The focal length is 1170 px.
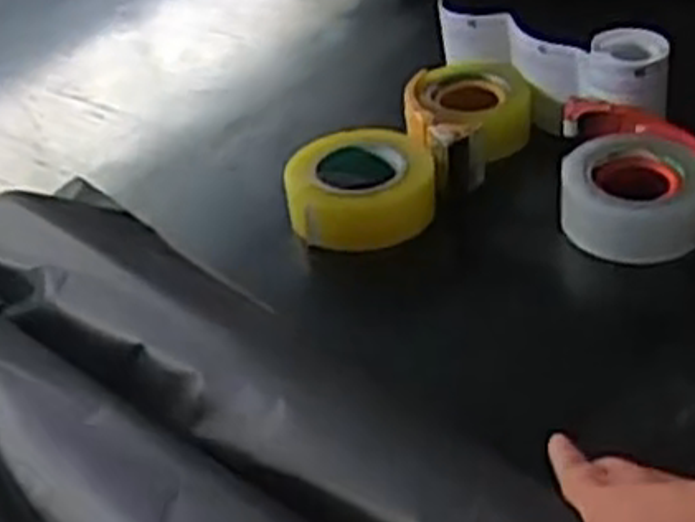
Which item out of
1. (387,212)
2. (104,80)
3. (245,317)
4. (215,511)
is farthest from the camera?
(104,80)

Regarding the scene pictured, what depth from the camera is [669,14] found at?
1.235 m

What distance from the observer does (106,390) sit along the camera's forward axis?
28.84 inches

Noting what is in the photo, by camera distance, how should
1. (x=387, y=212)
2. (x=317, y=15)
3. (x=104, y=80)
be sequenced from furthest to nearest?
(x=317, y=15) → (x=104, y=80) → (x=387, y=212)

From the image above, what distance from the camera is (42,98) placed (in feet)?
4.034

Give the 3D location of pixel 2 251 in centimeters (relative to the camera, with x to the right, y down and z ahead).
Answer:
(-25.2, -0.7, 87.1)

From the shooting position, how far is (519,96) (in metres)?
1.043

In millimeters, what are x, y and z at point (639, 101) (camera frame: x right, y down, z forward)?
(244, -133, 967)

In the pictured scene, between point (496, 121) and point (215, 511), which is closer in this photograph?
point (215, 511)

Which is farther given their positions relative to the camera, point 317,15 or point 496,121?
point 317,15

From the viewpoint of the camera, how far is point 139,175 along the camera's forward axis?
3.722ft

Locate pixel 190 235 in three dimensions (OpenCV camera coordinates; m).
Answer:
(-0.151, -0.025, 1.142)

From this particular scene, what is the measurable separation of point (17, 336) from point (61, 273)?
0.198 ft

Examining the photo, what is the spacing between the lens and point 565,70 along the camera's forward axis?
98.6 centimetres

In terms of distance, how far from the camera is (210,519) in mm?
639

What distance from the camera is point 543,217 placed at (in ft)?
3.216

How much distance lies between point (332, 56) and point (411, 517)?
71.8 cm

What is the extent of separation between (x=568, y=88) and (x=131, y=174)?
428 mm

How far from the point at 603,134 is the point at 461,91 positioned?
0.148 meters

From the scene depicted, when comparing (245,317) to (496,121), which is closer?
(245,317)

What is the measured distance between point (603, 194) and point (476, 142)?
0.128 m

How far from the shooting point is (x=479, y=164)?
1.002 m

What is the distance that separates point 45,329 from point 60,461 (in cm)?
14.3
